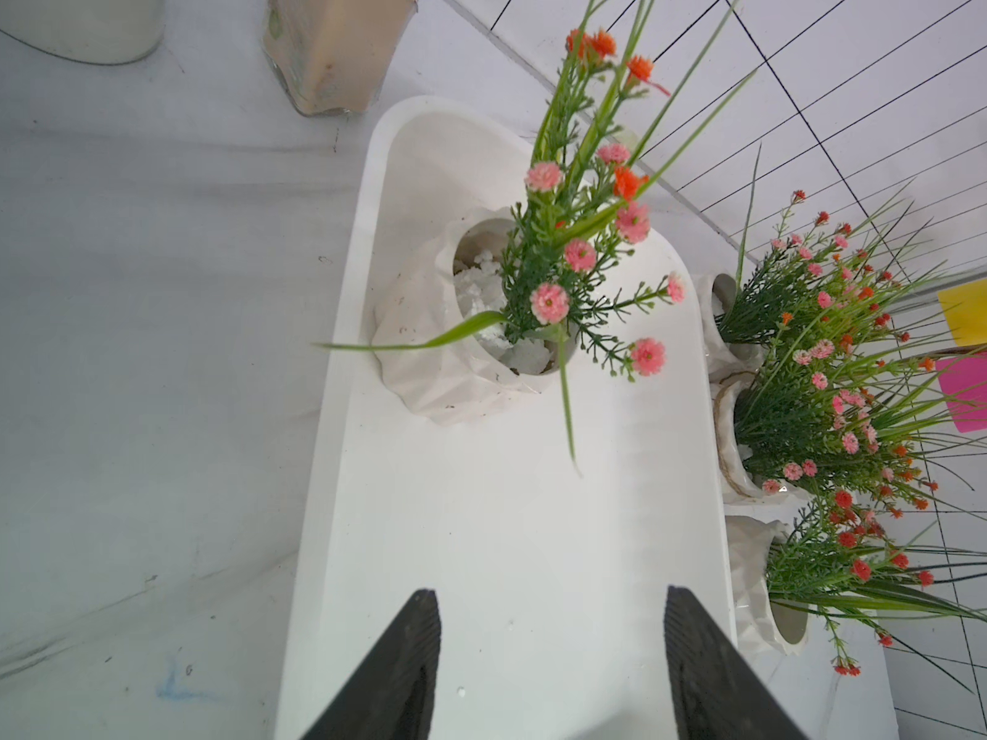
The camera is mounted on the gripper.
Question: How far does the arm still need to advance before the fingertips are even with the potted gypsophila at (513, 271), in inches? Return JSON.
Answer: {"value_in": 3.4}

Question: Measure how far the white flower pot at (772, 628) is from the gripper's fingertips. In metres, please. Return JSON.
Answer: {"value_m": 0.260}

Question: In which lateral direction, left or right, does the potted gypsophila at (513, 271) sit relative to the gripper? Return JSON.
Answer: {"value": "left"}

